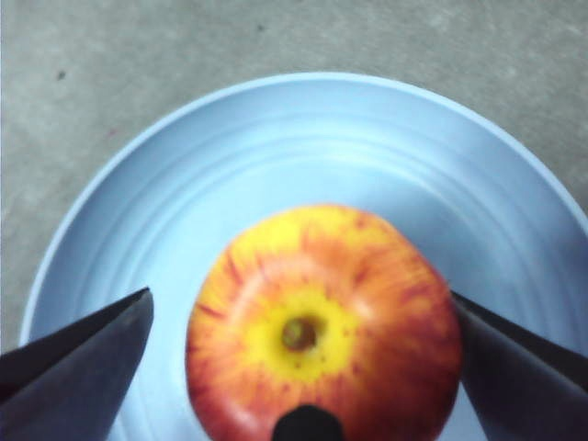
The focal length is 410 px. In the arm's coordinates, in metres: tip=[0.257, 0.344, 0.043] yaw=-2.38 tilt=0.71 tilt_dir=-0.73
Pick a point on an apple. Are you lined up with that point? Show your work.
Apple: at (321, 322)
Going straight down, the gripper lands at: (300, 299)
Error right in the image ~ 0.007 m
Error up in the image ~ -0.011 m
Image right, in the arm's axes = (cos(yaw), sin(yaw)) = (cos(-2.38), sin(-2.38)) = (-0.724, -0.690)
Image up, in the arm's axes = (-sin(yaw), cos(yaw)) = (0.690, -0.724)
Move = error right * image right + error up * image up = 0.007 * (-0.724, -0.690) + (-0.011) * (0.690, -0.724) = (-0.013, 0.003) m
Target = tip + move = (0.257, 0.344) + (-0.013, 0.003) = (0.244, 0.347) m
Distance to move = sqrt((-0.013)**2 + 0.003**2) = 0.013 m
Lined up (within 0.02 m)? 0.013 < 0.02, so yes
